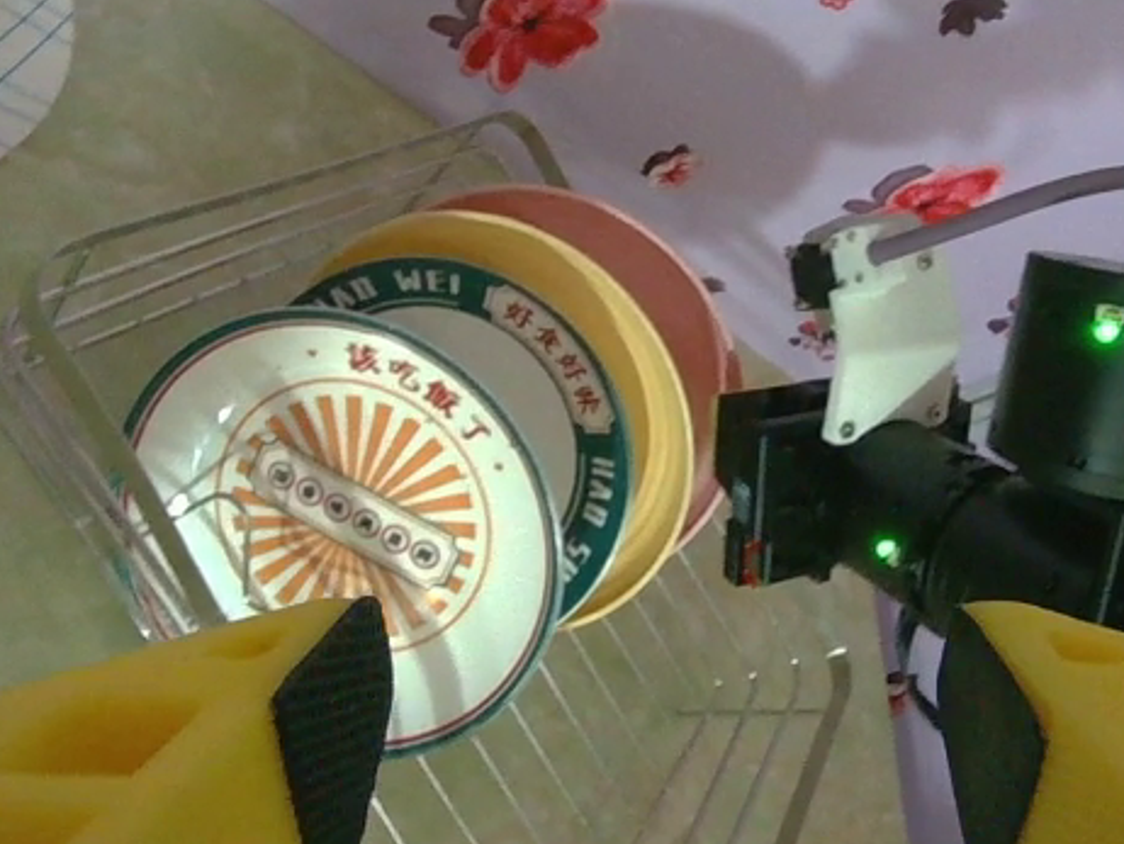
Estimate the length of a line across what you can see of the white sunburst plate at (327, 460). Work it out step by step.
Physical span ~ 17.5 cm
Opposite edges: (178, 353), (538, 658)
Span in pixels = sqrt((538 - 178)**2 + (658 - 353)**2) = 472 px
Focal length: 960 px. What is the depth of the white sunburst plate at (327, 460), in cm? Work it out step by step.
Distance from the camera = focal length * physical span / span in pixels = 960 * 17.5 / 472 = 35.6 cm
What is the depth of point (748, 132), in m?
0.678
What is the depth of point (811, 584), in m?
0.804
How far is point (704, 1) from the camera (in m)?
0.591
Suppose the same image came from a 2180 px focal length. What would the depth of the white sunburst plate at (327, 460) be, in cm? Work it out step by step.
Distance from the camera = focal length * physical span / span in pixels = 2180 * 17.5 / 472 = 80.8 cm
